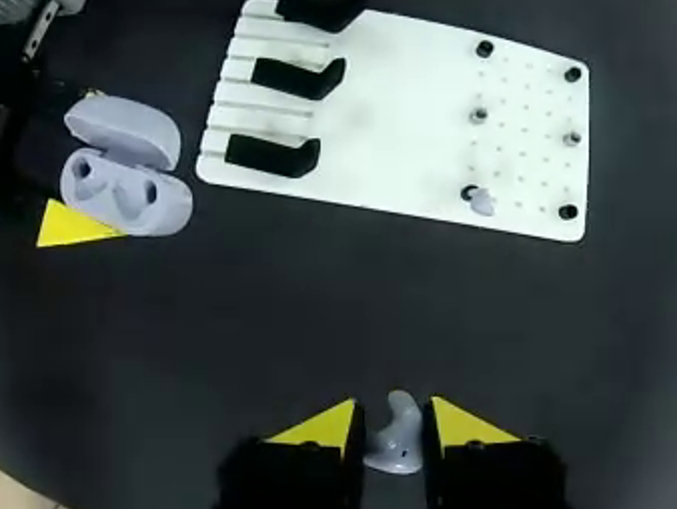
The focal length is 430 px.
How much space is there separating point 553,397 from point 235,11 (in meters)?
0.41

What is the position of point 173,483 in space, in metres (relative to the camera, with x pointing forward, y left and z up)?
(0.294, 0.143, -0.186)

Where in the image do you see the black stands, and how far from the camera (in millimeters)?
(275,153), 273 millimeters

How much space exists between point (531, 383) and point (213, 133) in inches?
12.03

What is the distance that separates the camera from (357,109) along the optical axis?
0.29m

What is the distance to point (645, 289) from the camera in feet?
0.95

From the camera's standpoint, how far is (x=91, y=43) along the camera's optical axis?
0.31 metres

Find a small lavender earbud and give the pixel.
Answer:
(395,441)

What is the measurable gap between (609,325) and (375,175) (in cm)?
22.4

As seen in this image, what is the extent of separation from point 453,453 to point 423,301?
0.704 ft

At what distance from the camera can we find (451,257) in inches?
11.65

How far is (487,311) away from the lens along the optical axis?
0.29m

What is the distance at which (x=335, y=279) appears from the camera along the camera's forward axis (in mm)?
298

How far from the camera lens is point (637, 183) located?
0.29 metres

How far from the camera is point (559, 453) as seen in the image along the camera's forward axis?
11.32 inches

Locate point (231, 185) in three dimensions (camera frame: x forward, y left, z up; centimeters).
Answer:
(29.7, 7.8, 4.9)
